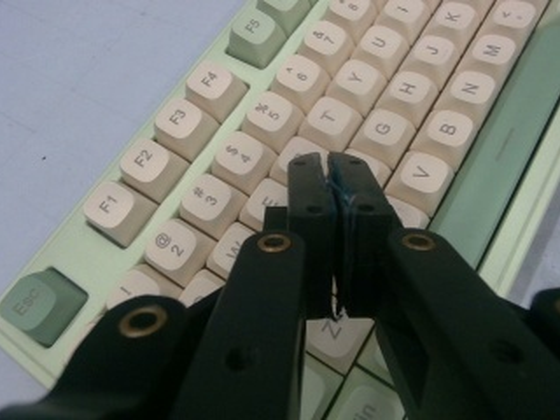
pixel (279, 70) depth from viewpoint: 140 mm.
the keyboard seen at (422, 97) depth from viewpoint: 130 mm.
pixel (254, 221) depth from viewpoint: 124 mm.
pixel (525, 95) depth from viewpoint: 124 mm.
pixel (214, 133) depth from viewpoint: 143 mm.
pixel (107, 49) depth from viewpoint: 219 mm.
